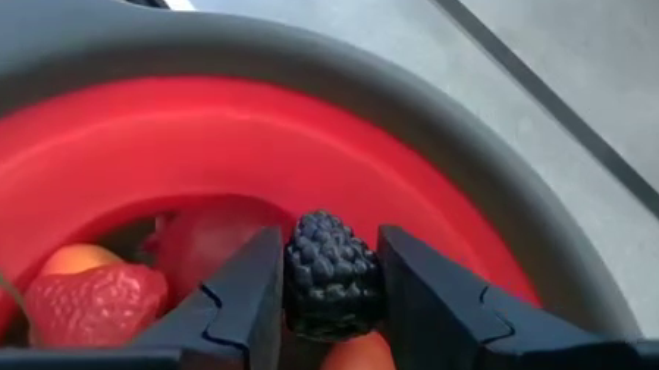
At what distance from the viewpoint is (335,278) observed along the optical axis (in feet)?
0.32

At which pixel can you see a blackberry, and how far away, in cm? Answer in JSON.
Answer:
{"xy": [333, 278], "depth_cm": 9.7}

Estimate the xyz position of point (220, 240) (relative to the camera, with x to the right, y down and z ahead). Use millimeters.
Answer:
(-31, 16, 135)

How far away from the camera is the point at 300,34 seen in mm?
128

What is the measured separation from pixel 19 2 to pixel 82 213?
6.2 centimetres

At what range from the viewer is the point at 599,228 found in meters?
1.39

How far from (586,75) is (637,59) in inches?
8.80

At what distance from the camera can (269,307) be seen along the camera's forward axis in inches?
3.11

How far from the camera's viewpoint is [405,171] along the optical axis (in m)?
0.14

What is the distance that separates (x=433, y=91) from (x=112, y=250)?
0.357ft

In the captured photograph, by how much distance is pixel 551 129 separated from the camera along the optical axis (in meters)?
1.48

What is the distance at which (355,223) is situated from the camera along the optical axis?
0.496ft

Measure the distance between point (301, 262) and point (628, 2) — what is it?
2076 millimetres

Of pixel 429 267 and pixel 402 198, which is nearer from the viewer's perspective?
pixel 429 267

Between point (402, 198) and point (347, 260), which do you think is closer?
point (347, 260)

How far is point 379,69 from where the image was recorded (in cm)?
12.8

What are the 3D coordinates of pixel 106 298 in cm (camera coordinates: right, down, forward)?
(-5.4, 2.8, 11.2)

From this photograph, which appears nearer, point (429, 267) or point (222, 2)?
point (429, 267)
